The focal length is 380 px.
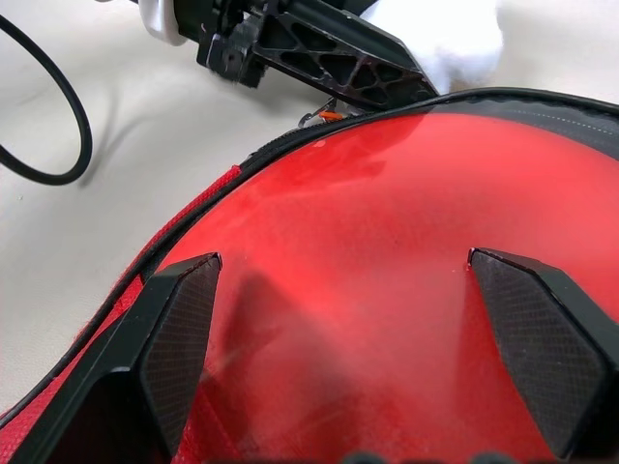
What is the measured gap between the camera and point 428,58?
149 millimetres

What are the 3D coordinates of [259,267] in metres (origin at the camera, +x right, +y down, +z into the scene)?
(-0.013, 0.010, 0.115)

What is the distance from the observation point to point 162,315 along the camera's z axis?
2.70 inches

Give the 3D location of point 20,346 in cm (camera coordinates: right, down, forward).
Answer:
(-10.6, 4.3, 14.1)

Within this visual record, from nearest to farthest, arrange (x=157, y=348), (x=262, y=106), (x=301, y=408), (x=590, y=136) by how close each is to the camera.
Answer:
(x=157, y=348), (x=301, y=408), (x=590, y=136), (x=262, y=106)

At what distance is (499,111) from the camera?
0.462 feet

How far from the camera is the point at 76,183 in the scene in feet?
0.615

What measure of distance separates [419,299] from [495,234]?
0.031 m

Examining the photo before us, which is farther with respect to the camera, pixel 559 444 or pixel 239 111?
pixel 239 111

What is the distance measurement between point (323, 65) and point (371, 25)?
22mm

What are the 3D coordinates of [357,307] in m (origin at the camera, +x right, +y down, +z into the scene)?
(0.015, 0.021, 0.104)

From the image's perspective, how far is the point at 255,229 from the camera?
0.123 meters

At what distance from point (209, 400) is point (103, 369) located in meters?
0.044

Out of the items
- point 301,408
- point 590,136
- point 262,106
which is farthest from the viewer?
point 262,106

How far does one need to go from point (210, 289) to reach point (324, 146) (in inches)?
2.79

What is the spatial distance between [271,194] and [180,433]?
79 millimetres

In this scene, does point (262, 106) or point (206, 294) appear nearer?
point (206, 294)

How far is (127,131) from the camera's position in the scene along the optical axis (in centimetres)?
20.2

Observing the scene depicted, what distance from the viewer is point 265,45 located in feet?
0.486

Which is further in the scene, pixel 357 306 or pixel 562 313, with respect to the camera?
pixel 357 306

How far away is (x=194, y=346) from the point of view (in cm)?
8.2

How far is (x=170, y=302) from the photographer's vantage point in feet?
0.236

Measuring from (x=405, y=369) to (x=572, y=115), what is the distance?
0.375 feet
